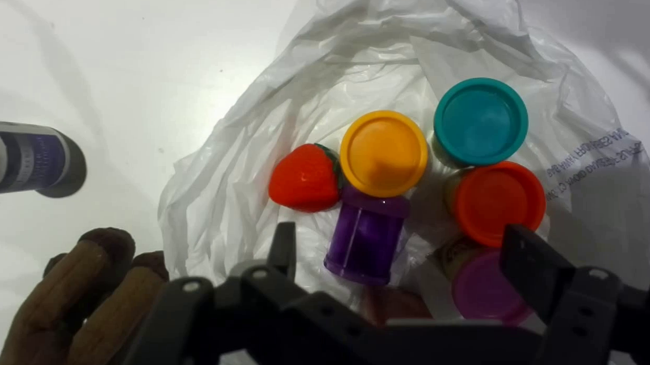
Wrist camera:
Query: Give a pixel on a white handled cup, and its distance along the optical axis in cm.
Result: not visible
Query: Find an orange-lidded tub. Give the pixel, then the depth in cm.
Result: (383, 153), 22.7 cm
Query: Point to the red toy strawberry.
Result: (304, 178)
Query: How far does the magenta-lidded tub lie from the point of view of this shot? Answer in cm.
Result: 23.2 cm
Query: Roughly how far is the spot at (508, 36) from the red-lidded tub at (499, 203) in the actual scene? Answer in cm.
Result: 9.5 cm
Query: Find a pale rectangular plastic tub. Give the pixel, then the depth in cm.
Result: no pale rectangular plastic tub in this image
